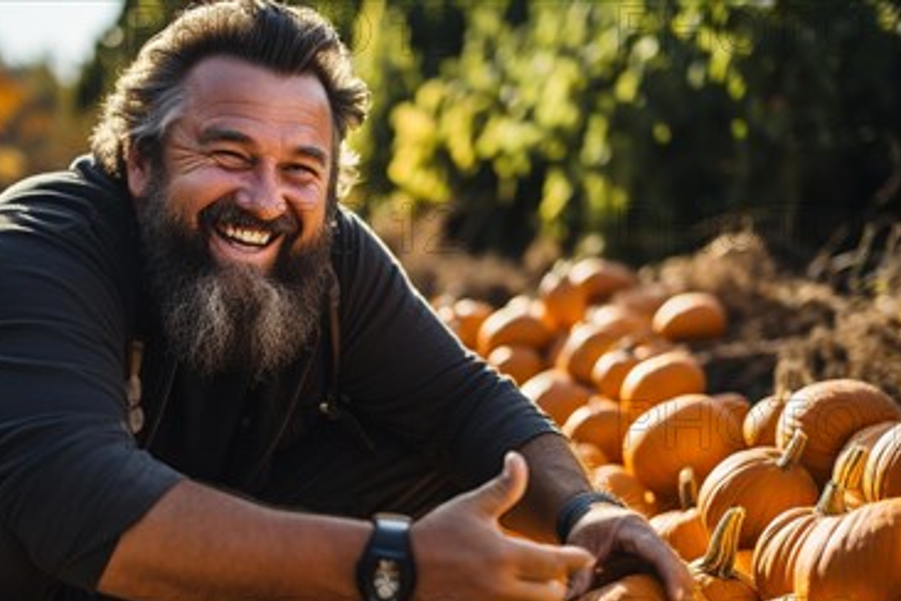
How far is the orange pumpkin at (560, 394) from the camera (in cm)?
426.6
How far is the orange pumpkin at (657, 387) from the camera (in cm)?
394.9
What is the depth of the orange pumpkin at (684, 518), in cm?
288.5
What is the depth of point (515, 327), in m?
5.090
